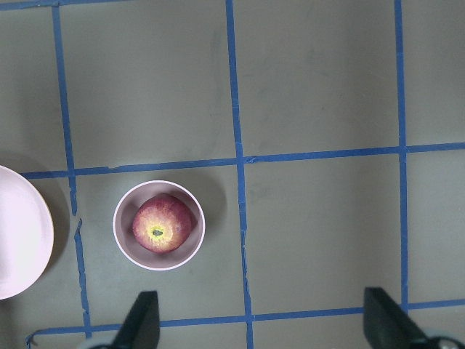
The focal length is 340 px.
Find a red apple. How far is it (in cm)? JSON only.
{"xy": [162, 223], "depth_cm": 44.9}
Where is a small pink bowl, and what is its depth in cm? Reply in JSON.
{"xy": [152, 261], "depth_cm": 46.9}
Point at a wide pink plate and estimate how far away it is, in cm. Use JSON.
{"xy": [26, 225], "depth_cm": 49.1}
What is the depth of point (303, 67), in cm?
47.6
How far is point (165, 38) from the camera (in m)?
0.470
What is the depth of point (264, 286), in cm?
50.8
